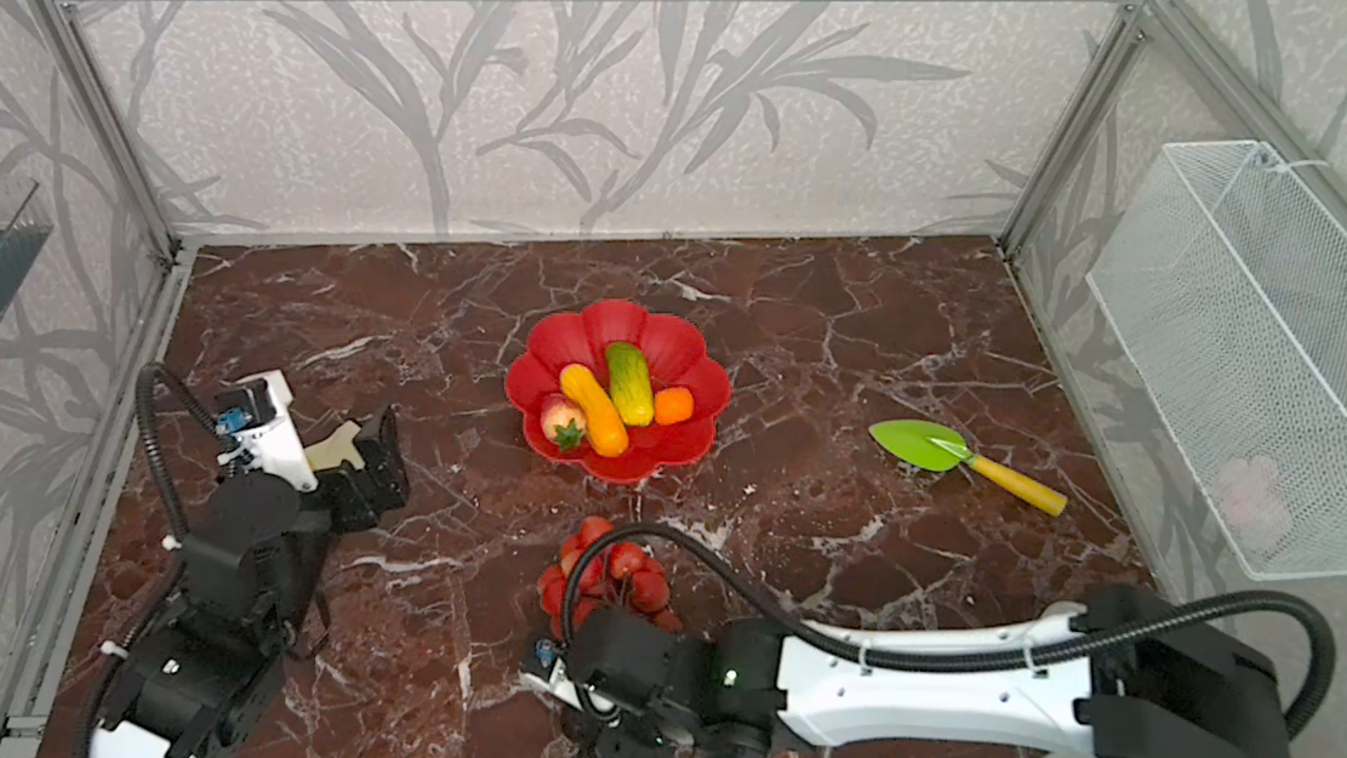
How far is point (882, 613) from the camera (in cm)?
91.3
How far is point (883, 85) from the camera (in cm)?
110.1
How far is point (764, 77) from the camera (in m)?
1.090
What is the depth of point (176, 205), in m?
1.223
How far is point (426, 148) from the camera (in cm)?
116.3
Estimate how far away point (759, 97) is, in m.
1.114
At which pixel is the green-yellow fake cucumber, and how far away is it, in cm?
(628, 371), 104.4 cm
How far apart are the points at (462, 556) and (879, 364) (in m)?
0.564
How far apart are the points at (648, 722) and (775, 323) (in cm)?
59.9
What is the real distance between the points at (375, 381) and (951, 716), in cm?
75.4
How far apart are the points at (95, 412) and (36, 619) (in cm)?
26.0
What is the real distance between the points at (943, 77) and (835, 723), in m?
0.828
